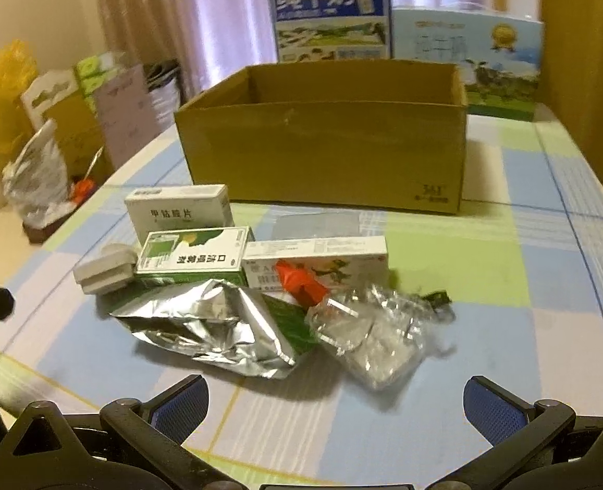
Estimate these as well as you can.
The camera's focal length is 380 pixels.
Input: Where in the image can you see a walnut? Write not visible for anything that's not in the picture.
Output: not visible
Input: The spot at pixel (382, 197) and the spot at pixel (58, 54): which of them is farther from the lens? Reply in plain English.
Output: Farther: the spot at pixel (58, 54)
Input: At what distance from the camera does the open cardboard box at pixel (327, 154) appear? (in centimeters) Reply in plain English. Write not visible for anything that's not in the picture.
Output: Roughly 42.3 cm.
